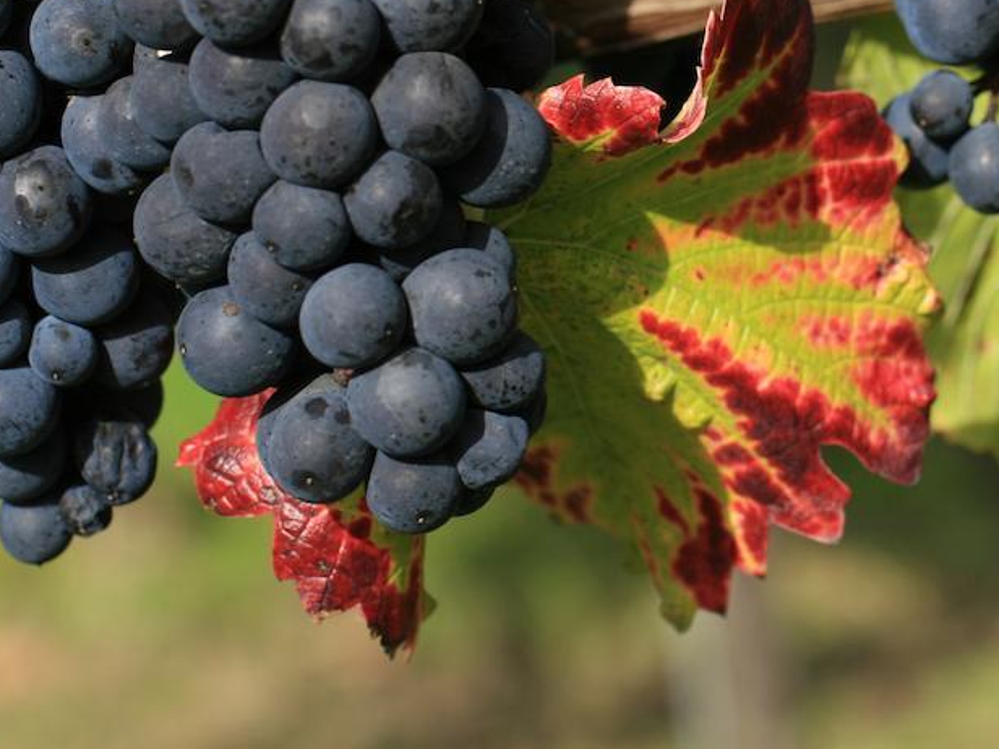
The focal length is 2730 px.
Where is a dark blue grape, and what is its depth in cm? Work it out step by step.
Pixel: (315, 445)
Endpoints: (308, 385), (323, 501)
Size in pixels = √((323 - 308)² + (501 - 385)²) = 117 px
True size ≈ 1.4 cm
Distance from the camera = focal length × true size / size in pixels = 2730 × 1.4 / 117 = 32.7 cm
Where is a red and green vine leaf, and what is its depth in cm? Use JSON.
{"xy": [724, 305], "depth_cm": 38.2}
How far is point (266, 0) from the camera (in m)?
0.32
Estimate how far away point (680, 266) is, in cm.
38.1
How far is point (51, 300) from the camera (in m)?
0.35
